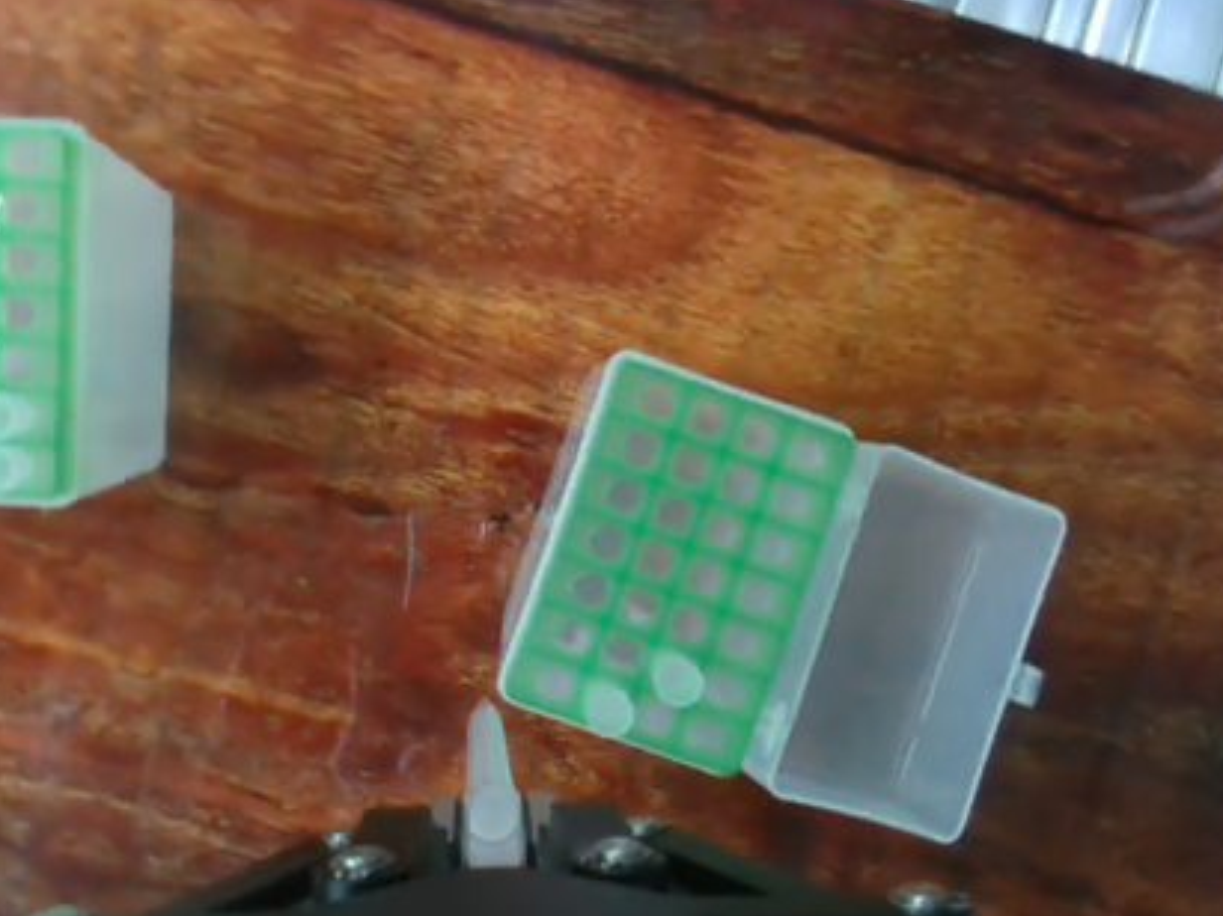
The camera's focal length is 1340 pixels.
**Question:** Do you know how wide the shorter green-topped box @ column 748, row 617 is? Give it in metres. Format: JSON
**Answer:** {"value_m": 0.122}

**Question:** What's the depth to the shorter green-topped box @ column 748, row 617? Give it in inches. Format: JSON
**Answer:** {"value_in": 17.6}

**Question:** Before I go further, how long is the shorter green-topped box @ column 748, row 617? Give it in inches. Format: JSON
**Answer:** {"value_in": 7.3}

